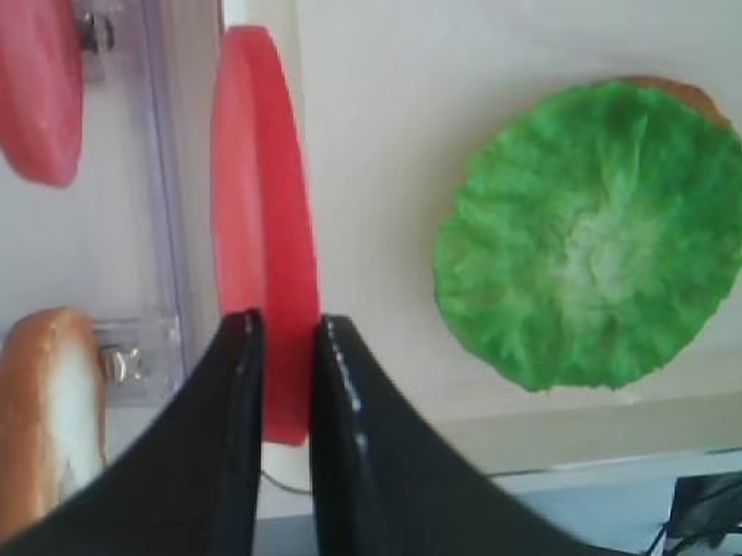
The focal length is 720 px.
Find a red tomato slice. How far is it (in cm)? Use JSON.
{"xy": [263, 241], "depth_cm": 10.6}
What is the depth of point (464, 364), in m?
0.302
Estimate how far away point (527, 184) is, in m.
0.252
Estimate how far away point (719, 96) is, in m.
0.269
